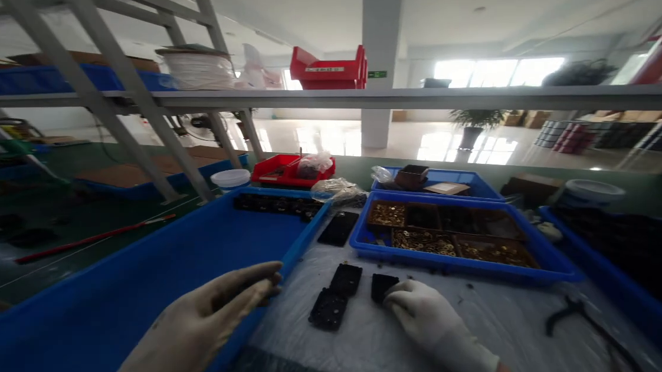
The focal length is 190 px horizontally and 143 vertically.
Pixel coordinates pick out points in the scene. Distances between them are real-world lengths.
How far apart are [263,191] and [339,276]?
0.48 meters

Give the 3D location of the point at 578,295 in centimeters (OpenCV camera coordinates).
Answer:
(49.0, 28.8, 30.7)

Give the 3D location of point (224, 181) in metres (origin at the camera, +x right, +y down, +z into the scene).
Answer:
(-0.400, -0.026, 0.787)

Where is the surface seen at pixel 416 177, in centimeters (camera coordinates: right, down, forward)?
(35.2, -4.5, 71.2)

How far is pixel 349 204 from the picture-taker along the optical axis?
26.18 inches

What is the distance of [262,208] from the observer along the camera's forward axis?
2.311ft

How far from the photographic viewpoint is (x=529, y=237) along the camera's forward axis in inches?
15.45

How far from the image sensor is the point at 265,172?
3.086 ft

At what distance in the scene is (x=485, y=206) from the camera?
522 mm

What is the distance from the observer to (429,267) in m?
0.40

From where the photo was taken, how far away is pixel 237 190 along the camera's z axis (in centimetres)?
74.4

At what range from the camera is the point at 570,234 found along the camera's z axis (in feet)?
1.21

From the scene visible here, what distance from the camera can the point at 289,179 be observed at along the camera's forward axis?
2.714 feet
